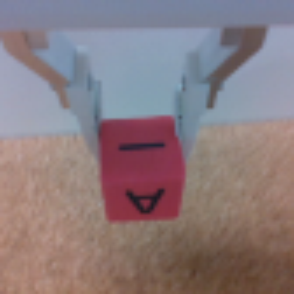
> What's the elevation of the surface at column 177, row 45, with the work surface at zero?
0.071 m.
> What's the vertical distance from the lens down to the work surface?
0.221 m.
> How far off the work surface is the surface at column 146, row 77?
0.042 m.
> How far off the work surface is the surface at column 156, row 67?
0.052 m.
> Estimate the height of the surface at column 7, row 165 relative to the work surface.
0.000 m.
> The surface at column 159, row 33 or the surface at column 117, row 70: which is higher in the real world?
The surface at column 159, row 33.
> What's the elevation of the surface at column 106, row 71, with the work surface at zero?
0.049 m.
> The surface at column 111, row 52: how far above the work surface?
0.067 m.
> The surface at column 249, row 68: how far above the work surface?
0.051 m.
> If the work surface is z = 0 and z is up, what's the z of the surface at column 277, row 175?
0.000 m.
